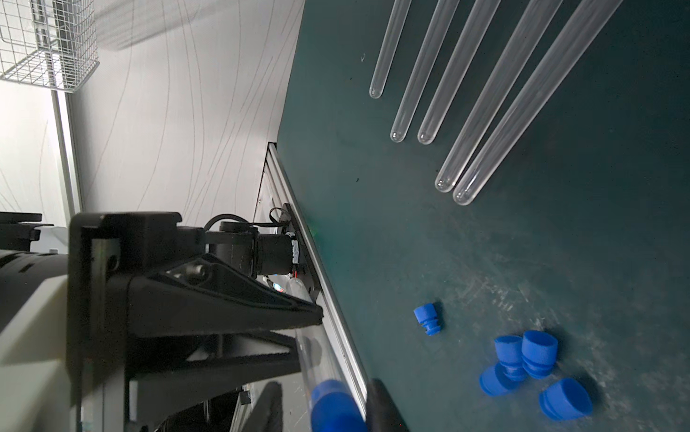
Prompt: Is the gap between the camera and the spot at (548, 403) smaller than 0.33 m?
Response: Yes.

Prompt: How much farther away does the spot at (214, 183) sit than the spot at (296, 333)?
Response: Approximately 0.558 m.

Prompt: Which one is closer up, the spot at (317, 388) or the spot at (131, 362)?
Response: The spot at (317, 388).

